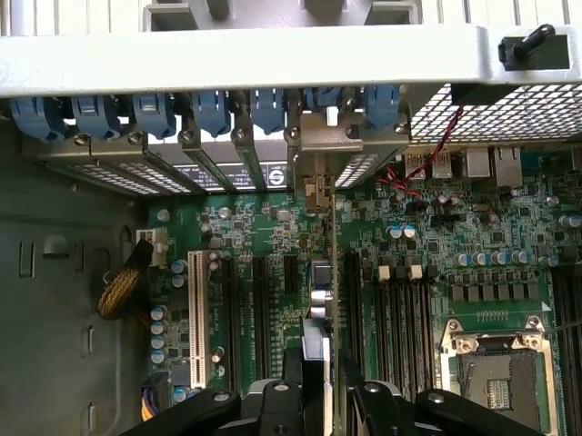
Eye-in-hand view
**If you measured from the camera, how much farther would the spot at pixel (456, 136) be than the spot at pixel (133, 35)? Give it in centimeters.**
Approx. 10.9 centimeters.

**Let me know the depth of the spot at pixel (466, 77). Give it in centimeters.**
Approx. 9.7 centimeters.

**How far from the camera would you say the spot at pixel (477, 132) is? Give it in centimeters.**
Approx. 19.6 centimeters.

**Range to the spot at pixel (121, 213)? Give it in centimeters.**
Approx. 22.0 centimeters.

